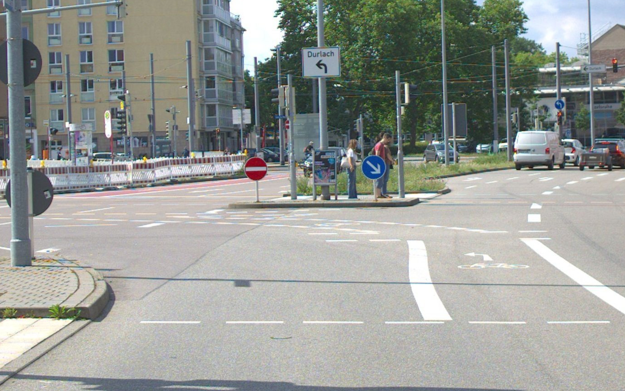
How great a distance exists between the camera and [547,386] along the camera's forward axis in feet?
33.1

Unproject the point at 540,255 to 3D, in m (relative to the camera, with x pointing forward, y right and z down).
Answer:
(21.68, 3.16, 0.83)

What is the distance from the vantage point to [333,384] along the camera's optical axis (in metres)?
10.2

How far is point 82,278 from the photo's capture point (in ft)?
55.2

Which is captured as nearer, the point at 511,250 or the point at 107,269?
the point at 107,269

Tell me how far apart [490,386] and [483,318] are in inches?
155

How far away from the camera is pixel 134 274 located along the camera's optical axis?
18817 mm

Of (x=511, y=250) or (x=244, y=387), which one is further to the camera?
(x=511, y=250)

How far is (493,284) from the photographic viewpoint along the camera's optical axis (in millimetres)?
17676

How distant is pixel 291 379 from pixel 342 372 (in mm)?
499

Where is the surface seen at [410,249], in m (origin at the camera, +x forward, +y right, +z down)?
(23.11, 1.45, 0.79)

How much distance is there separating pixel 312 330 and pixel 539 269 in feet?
22.6

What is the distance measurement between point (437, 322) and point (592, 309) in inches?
73.5

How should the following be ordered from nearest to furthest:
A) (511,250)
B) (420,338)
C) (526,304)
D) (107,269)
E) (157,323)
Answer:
(420,338) → (157,323) → (526,304) → (107,269) → (511,250)

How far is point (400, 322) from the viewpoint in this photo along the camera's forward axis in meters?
13.8

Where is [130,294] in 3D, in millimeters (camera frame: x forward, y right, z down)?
(16394, -1914, 1036)

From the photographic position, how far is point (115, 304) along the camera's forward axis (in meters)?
14.8

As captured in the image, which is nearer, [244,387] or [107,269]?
[244,387]

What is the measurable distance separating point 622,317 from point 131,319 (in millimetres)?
4426

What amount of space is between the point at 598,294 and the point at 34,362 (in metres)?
7.11

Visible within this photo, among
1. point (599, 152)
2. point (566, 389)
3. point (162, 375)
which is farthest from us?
point (599, 152)

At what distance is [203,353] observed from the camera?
460 inches

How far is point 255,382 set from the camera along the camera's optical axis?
1036 centimetres
